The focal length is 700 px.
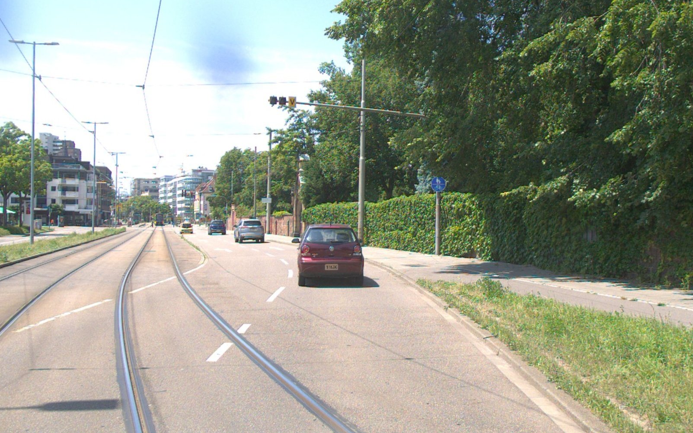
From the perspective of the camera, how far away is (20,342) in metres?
9.28

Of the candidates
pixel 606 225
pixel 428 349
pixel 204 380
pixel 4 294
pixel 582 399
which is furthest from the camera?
pixel 606 225

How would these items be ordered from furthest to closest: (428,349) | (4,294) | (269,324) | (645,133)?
(4,294), (645,133), (269,324), (428,349)

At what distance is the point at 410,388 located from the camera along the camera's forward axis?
6698 millimetres

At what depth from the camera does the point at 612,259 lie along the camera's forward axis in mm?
17565

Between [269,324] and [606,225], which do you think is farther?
[606,225]

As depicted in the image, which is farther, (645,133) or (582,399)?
(645,133)

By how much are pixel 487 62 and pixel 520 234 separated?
5613 mm

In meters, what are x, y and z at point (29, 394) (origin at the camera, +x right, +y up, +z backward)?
(-2.87, -1.54, -6.34)

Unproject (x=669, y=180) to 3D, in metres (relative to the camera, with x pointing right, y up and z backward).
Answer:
(6.73, 0.71, -14.48)

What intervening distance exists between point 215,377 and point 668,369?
4.44m

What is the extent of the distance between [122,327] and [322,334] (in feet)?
10.6

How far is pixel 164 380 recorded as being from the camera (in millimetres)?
7033

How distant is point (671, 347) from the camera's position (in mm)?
7866

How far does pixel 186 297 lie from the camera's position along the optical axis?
49.2ft

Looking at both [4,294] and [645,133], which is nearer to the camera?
[645,133]

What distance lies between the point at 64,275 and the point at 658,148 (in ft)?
54.0

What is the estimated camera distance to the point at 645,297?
13713 mm

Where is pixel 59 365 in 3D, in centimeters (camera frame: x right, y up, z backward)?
(-312, -155, -762)

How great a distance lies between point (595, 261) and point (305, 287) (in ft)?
25.6

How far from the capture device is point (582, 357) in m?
7.61

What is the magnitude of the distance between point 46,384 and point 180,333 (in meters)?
3.32

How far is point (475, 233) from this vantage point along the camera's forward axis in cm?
2550
